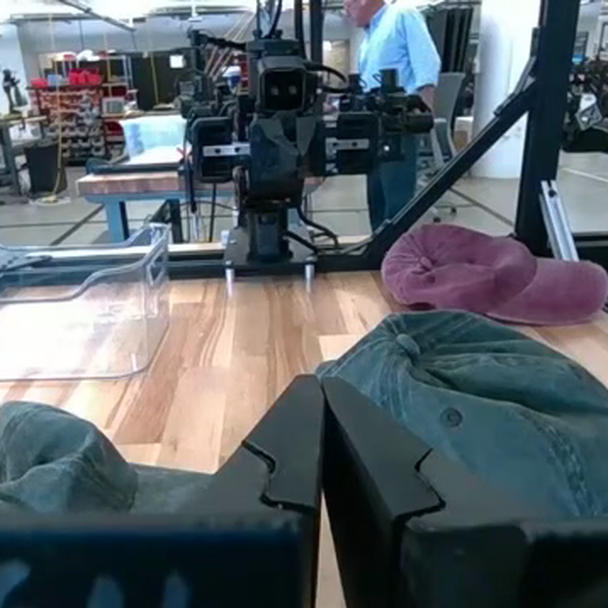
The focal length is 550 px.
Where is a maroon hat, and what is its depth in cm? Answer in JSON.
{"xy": [454, 269], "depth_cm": 63.2}
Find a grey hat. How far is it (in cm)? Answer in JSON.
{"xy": [549, 457], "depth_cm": 28.9}
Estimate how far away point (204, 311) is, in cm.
66.9
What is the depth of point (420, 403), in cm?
31.1
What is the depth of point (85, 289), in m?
0.502
